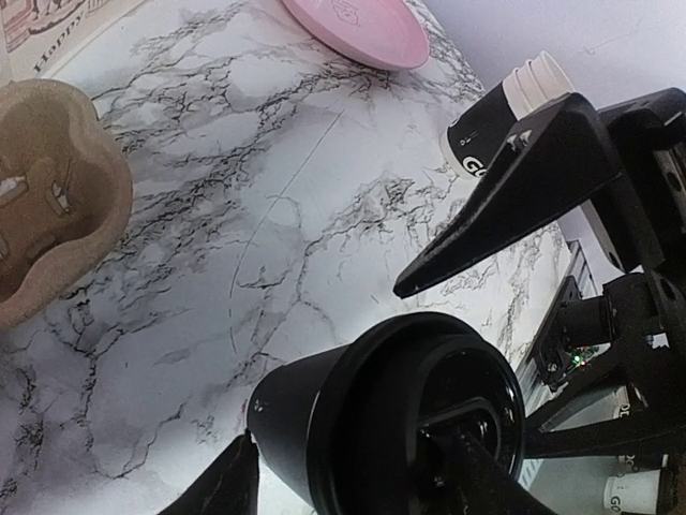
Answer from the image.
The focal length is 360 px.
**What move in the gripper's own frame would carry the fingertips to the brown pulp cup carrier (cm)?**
left 15.8 centimetres / up 6.2 centimetres / forward 8.0 centimetres

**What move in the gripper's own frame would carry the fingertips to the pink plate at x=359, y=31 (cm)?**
right 0.8 centimetres / up 17.4 centimetres / forward 34.1 centimetres

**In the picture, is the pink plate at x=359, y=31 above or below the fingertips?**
above

